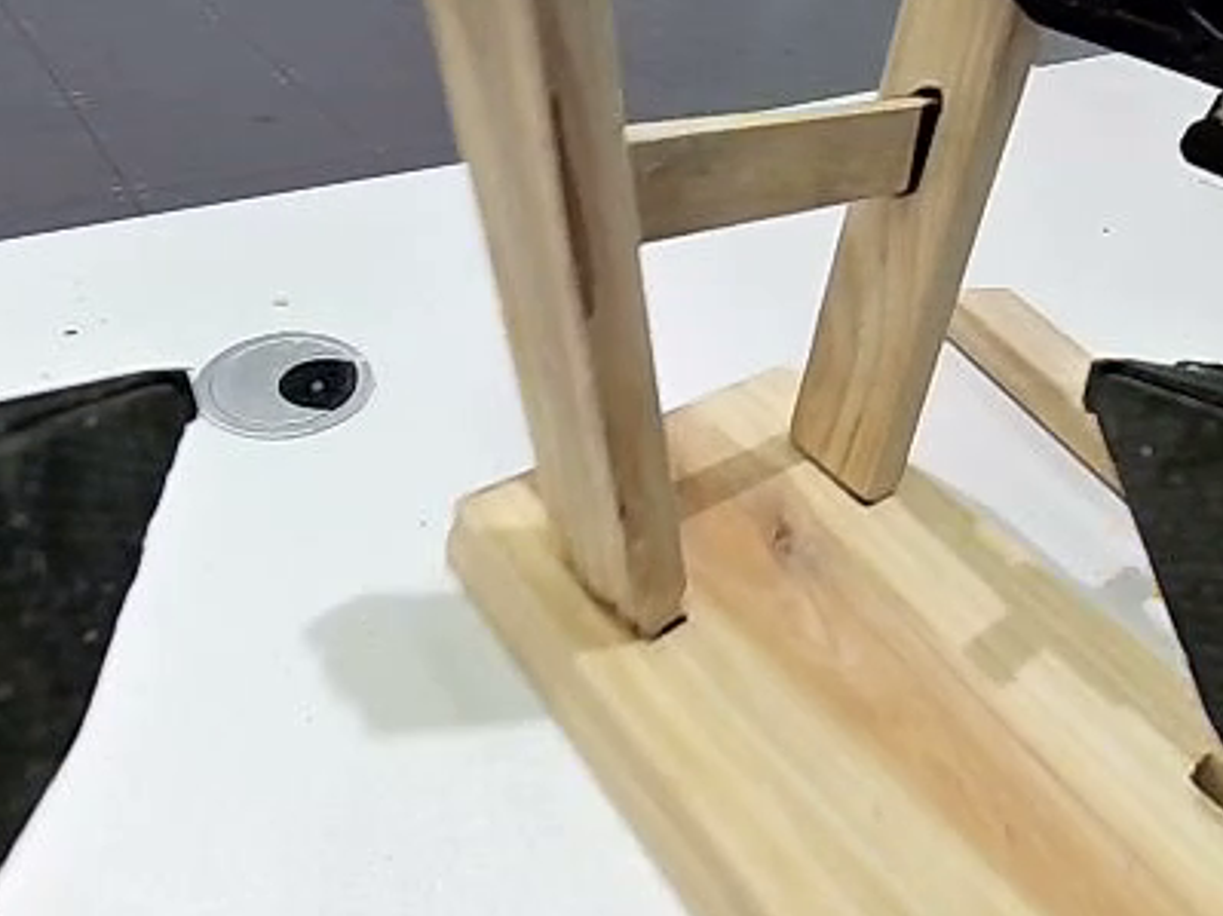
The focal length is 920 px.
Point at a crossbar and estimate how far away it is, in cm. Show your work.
Position in the image: (773, 163)
Endpoints: (781, 109), (796, 213)
Size in the image = sqrt((796 - 781)**2 + (213 - 109)**2) = 105 px
Physical size ~ 2.6 cm
Depth = focal length * physical size / size in the image = 920 * 2.6 / 105 = 22.8 cm
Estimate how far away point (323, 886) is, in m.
0.199
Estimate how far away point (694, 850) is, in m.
0.205
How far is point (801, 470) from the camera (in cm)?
31.3
